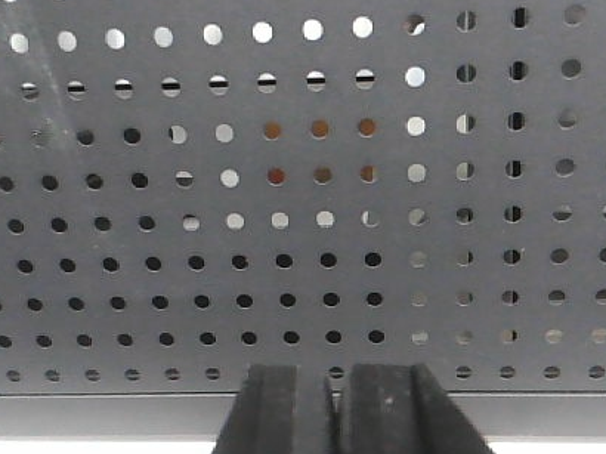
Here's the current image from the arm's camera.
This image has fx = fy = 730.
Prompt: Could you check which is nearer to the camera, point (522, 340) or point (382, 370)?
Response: Point (382, 370).

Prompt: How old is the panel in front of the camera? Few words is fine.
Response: Can't tell from the photo.

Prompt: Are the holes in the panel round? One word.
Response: Yes

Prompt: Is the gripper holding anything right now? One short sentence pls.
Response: The gripper doesn't appear to be holding anything.

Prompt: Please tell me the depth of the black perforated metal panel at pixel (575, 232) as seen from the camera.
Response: Approximately 239 mm.

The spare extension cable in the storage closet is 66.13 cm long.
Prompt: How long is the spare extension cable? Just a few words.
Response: 66.13 cm

